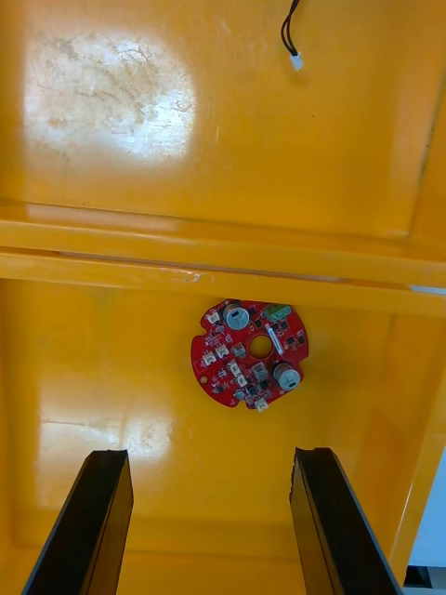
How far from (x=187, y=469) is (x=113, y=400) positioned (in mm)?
91

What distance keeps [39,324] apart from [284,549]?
0.305m

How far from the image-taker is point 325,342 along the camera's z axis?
28.8 centimetres

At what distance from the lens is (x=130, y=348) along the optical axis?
0.932 feet

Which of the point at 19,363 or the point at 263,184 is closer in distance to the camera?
the point at 263,184

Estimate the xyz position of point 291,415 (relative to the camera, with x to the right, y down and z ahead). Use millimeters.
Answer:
(64, 106, 304)

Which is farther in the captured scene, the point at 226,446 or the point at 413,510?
the point at 226,446

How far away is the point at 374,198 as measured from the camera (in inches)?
10.23

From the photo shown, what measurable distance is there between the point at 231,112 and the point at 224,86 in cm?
1.7

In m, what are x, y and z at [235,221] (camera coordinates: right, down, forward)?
(0.015, -0.048, 0.261)

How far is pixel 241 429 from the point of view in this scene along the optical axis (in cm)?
30.6

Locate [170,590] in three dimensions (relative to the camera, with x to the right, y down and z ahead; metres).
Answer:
(-0.038, 0.266, 0.317)

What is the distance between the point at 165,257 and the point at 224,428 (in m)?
0.172

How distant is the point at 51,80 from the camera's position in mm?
235

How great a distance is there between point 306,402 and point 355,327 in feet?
0.242

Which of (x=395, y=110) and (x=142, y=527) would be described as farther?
(x=142, y=527)

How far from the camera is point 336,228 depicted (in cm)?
26.4

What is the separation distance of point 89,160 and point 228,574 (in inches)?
14.72

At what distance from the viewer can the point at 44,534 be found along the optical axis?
33.0cm

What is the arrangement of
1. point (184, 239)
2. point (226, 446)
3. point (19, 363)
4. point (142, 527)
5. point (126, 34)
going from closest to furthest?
point (184, 239) < point (126, 34) < point (19, 363) < point (226, 446) < point (142, 527)

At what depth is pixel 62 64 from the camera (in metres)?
0.233

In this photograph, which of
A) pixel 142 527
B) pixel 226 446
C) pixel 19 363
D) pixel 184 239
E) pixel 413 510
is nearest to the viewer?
pixel 184 239

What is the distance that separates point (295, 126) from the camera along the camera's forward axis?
0.246 meters
